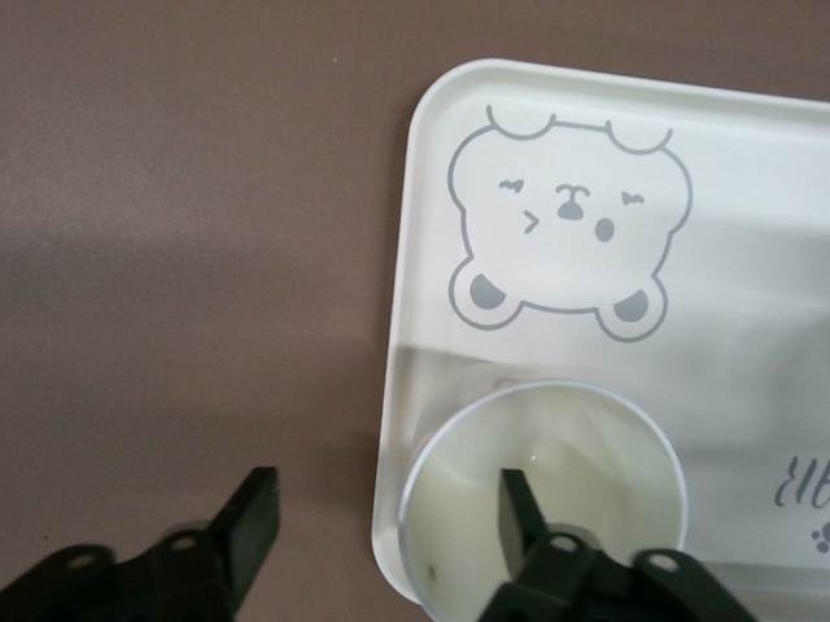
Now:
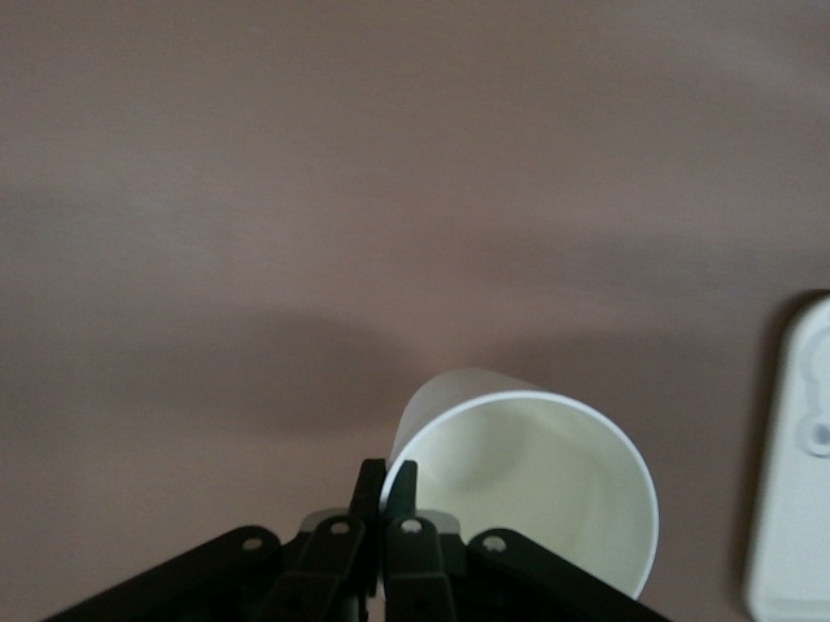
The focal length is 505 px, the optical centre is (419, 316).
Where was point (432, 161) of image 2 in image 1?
out of view
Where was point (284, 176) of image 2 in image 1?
out of view
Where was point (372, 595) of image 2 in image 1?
on the gripper
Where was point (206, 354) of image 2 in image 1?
out of view
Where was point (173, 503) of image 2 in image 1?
out of view
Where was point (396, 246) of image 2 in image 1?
out of view
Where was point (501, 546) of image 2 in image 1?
on the gripper
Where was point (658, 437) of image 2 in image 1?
[242, 288]
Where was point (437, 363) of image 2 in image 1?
out of view
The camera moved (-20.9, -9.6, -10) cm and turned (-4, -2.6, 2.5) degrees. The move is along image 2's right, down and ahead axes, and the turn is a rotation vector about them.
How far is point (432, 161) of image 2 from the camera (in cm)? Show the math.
In image 1: out of view, so can't triangulate
Estimated depth: about 27.9 cm
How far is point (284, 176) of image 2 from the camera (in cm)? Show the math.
In image 1: out of view, so can't triangulate
Estimated depth: about 27.9 cm
